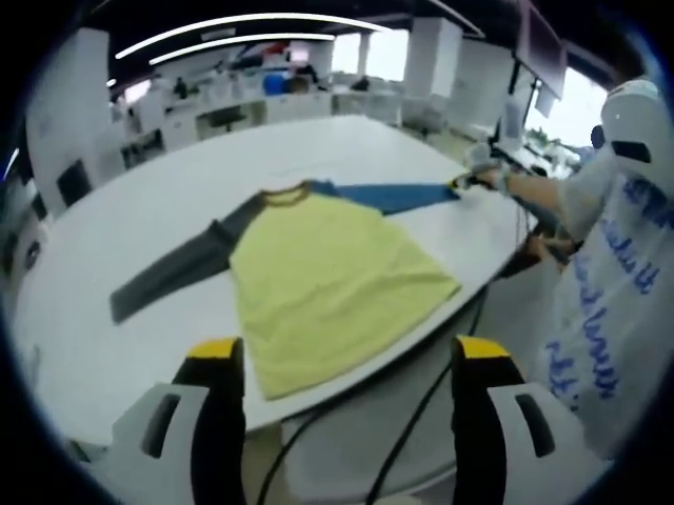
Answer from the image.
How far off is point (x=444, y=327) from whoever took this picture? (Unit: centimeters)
33.8 centimetres
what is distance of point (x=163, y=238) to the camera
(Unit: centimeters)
39.7 centimetres
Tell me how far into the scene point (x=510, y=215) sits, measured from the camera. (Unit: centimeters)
58.4 centimetres
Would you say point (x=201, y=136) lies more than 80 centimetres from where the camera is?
yes
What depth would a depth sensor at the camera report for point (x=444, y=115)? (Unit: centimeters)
275.7 centimetres
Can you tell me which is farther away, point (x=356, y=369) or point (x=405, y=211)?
point (x=405, y=211)
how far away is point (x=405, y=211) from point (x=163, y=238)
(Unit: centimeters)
59.4 centimetres
